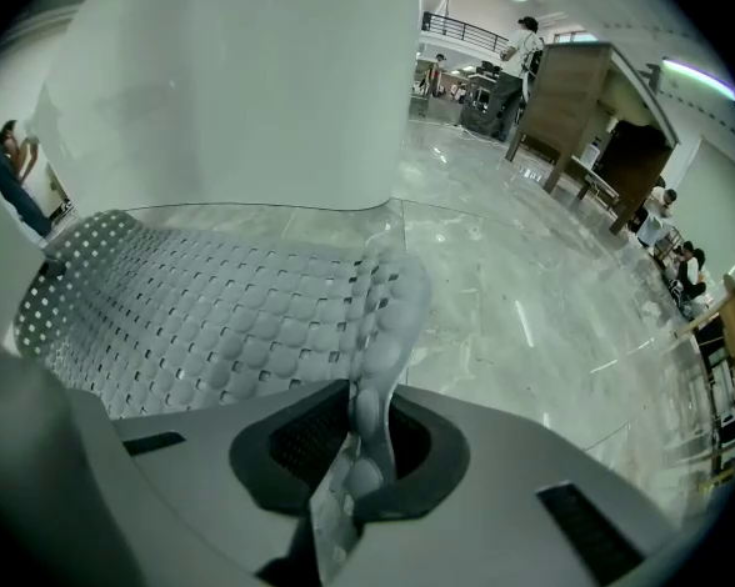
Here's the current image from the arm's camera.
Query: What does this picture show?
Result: A gripper holds the edge of a grey, bumpy mat with small holes, next to a large smooth white object on a shiny floor.
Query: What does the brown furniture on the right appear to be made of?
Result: Wood, by the look of it.
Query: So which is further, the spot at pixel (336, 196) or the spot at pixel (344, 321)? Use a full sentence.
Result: Between the spot at pixel (336, 196) and the spot at pixel (344, 321), the greater distance from the camera belongs to the spot at pixel (336, 196).
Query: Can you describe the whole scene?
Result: In a large indoor space with a glossy, marbled floor, a gripper is pinching a grey textured mat beside a big, smooth white object. A brown wooden piece of furniture stands on the right, and several people are standing or sitting in the background. There is a railing on an upper level at the top of the view.
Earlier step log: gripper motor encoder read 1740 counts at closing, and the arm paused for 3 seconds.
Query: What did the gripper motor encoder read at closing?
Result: The gripper motor encoder read 1740 counts at closing.
